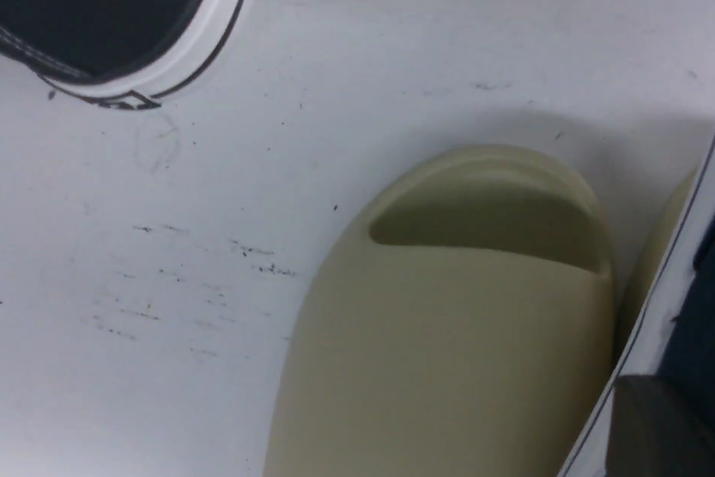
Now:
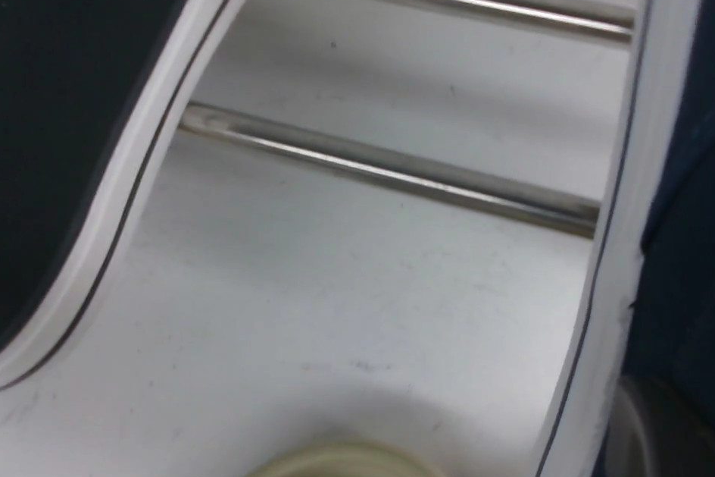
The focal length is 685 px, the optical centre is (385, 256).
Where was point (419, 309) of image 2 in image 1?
[536, 23]
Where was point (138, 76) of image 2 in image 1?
out of view
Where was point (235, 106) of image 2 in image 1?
out of view
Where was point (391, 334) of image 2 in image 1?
[509, 51]
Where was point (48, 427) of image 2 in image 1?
[192, 173]
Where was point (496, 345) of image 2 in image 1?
[617, 49]
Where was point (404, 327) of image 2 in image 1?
[522, 43]
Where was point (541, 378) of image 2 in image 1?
[665, 76]
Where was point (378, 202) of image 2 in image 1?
out of view
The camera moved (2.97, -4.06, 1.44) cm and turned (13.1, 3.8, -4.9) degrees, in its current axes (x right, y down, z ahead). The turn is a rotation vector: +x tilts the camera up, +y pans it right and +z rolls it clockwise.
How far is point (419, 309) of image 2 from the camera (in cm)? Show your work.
In image 1: (536, 23)
Lens distortion: small
With the camera's turn undone = (536, 23) rotated by (-13.1, -3.8, 4.9) degrees = (495, 200)
Disparity in y = 200 − 309 = -109 px
Pixels from centre = 200 − 256 = -56 px
Depth = (focal length × move down − pixels from centre × move ahead) ÷ disparity = (685 × (-4.06) − (-56) × 1.44) ÷ (-109) = (-2781.1 − (-80.64)) ÷ (-109) = -2700.46 ÷ (-109) = 24.8 cm
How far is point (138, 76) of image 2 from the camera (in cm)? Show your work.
In image 1: out of view, so can't triangulate
Estimated depth ≈ 16.2 cm
